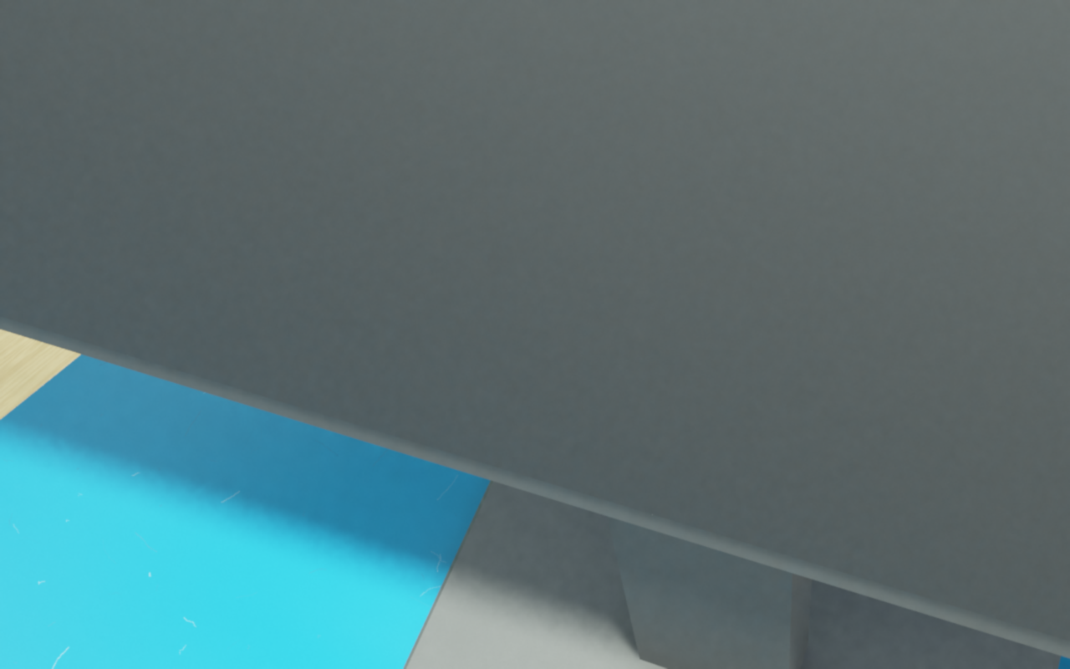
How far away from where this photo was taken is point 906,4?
0.579ft

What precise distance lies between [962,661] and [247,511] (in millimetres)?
286

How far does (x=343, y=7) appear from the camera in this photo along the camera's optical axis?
22.3 centimetres

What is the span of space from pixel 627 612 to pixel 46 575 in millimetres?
243

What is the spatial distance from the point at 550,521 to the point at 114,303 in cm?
20.8

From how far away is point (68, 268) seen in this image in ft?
1.190

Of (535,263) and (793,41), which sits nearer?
(793,41)

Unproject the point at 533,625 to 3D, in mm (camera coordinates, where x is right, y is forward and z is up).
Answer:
(0, 493, -108)

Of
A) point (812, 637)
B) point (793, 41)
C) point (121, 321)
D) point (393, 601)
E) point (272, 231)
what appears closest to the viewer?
point (793, 41)

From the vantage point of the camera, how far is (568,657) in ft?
1.587

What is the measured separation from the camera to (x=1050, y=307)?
0.707 ft

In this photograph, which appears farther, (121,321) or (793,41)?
(121,321)

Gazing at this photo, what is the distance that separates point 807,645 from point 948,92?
0.324 meters

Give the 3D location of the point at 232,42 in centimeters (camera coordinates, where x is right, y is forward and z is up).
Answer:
(-5.6, 24.4, 5.4)

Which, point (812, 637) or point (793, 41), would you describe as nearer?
point (793, 41)

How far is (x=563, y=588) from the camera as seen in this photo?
1.638 ft

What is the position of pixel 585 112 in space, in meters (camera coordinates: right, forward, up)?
(0.008, 0.221, 0.037)

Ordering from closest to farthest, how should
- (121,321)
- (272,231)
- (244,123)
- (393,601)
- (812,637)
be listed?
(244,123) < (272,231) < (121,321) < (812,637) < (393,601)

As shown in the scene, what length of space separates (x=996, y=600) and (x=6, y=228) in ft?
0.889

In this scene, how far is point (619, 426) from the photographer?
31.1 cm

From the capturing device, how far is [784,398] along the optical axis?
0.891 feet

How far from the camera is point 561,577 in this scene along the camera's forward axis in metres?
0.502
